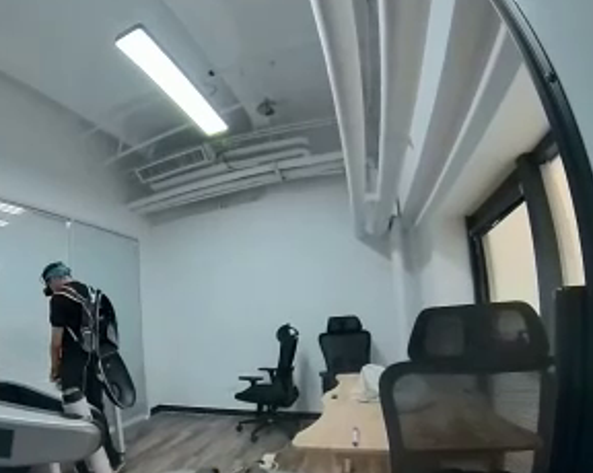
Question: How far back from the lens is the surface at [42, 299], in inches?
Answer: 85.2 in

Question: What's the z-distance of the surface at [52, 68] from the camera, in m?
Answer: 1.987 m

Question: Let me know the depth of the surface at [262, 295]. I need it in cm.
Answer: 306.4 cm

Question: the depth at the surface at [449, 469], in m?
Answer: 0.631 m

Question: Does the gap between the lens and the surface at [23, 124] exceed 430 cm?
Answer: no

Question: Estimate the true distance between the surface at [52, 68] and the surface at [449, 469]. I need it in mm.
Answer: 3315 mm

